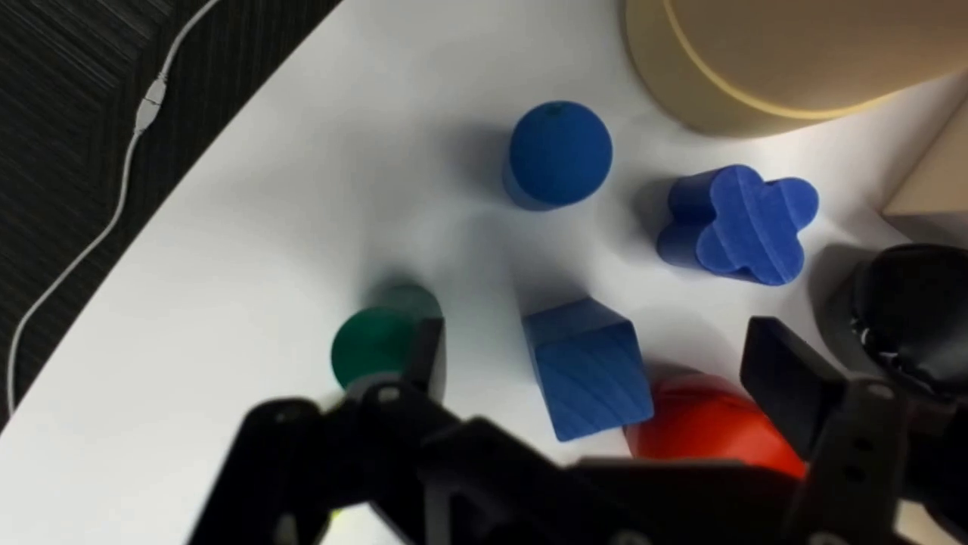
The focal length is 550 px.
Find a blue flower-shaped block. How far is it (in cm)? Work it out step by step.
Location: (756, 225)
Edge pixels: (668, 205), (798, 236)
Apparent span = √((798 - 668)² + (236 - 205)²) = 134 px
True span ≈ 4.7 cm
Distance from the camera = focal length × true span / apparent span = 550 × 4.7 / 134 = 19.3 cm
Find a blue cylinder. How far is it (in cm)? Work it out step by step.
Location: (562, 155)
Edge pixels: (552, 209), (565, 101)
Apparent span = √((565 - 552)² + (209 - 101)²) = 109 px
True span ≈ 3.0 cm
Distance from the camera = focal length × true span / apparent span = 550 × 3.0 / 109 = 15.1 cm
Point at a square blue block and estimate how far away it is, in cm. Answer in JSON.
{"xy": [597, 386], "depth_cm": 16.3}
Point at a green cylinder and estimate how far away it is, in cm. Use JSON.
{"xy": [371, 349], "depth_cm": 16.2}
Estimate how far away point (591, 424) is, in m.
0.16
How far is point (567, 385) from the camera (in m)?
0.16
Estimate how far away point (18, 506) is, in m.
0.22
